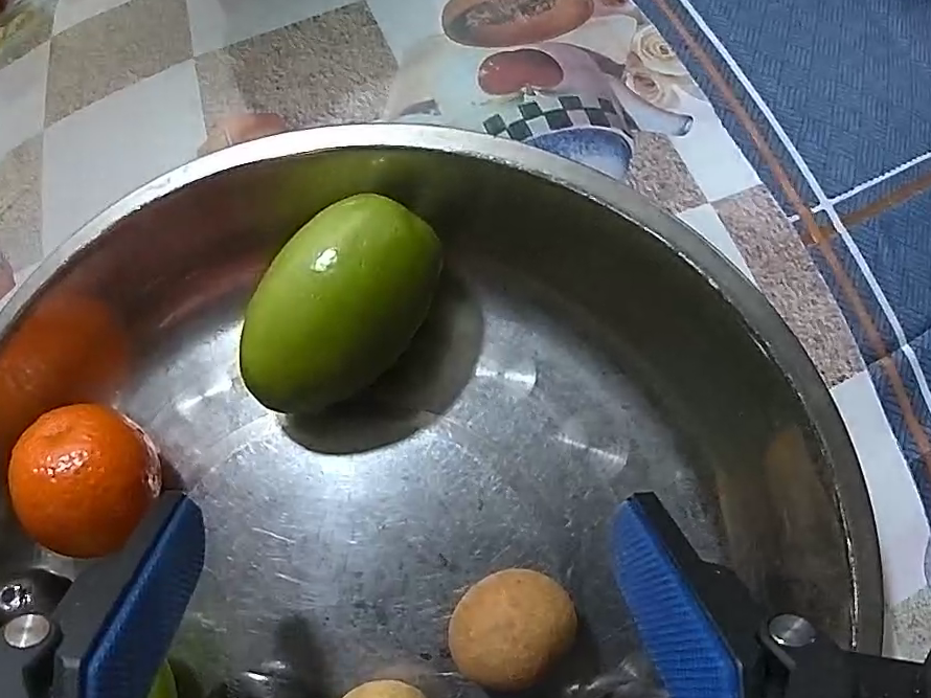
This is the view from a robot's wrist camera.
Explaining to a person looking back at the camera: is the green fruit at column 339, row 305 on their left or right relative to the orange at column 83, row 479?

left

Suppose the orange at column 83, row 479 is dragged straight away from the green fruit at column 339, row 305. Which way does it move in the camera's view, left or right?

left

